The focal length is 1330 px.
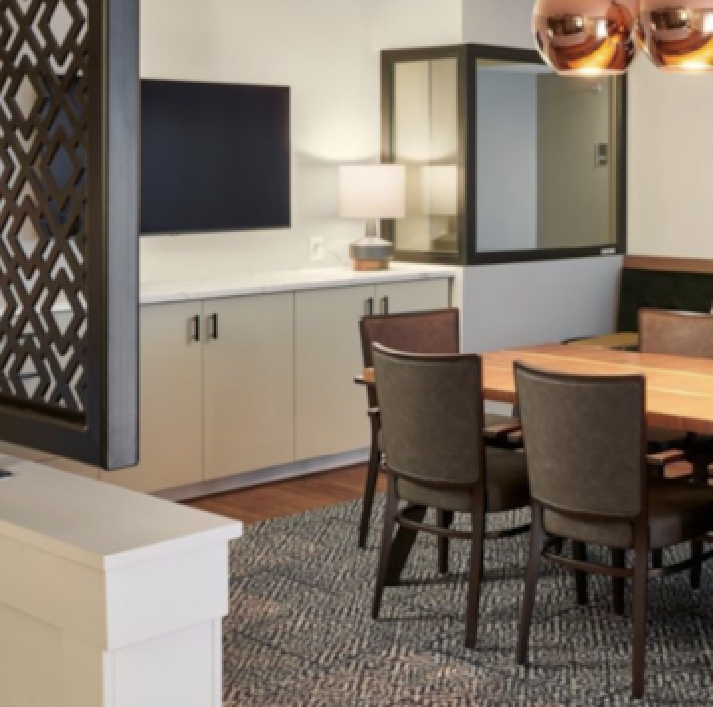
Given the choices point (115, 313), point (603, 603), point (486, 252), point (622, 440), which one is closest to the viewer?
point (115, 313)

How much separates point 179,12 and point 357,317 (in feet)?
5.43

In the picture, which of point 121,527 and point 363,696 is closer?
point 121,527

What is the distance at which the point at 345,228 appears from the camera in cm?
702

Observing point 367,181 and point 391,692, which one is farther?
point 367,181

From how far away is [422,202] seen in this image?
695 cm

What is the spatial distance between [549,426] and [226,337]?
247 centimetres

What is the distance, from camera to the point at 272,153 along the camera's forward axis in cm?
653

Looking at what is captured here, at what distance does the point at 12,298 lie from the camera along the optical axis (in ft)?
6.50

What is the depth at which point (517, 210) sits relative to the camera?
715 centimetres

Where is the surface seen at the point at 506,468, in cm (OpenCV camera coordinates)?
(47, 36, 418)

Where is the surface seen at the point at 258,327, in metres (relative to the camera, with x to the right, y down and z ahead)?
(-0.44, -0.12, 5.92)

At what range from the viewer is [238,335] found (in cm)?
584

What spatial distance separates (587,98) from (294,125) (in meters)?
1.81

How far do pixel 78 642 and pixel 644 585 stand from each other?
220 centimetres

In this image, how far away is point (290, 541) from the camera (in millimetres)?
5161

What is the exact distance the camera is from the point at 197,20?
6.19 m

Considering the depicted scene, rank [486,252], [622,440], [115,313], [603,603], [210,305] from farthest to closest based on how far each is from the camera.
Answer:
1. [486,252]
2. [210,305]
3. [603,603]
4. [622,440]
5. [115,313]

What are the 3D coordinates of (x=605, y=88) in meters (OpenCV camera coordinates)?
(1.42, -1.52, 7.51)

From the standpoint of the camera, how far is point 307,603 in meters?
4.40

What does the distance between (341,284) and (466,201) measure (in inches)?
35.0

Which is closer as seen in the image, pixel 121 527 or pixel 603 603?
pixel 121 527

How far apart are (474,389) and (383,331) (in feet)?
3.59
